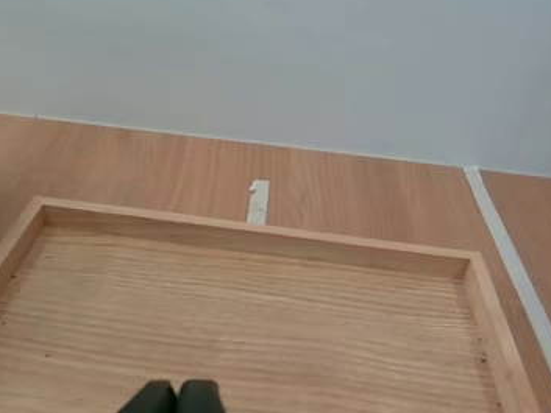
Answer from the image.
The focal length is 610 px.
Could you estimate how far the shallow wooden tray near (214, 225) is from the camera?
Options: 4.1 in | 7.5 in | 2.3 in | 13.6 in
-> 13.6 in
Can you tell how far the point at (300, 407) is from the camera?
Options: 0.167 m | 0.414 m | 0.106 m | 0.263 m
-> 0.263 m
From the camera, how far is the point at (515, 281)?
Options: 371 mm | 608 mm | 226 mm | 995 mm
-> 371 mm
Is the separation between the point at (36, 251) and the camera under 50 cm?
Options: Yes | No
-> Yes
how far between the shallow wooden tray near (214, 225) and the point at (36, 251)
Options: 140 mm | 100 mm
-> 100 mm
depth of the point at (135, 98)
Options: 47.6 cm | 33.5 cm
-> 47.6 cm
